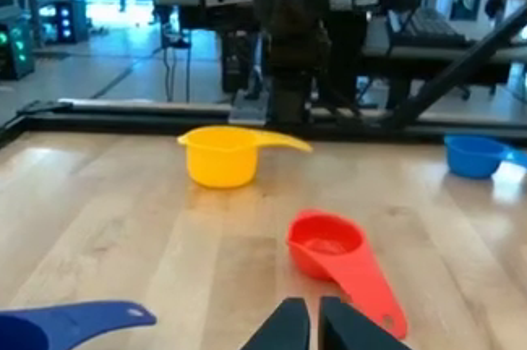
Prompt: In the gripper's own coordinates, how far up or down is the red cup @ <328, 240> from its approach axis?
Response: down 0.099 metres

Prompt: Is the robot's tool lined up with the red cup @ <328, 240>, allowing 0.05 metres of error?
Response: no

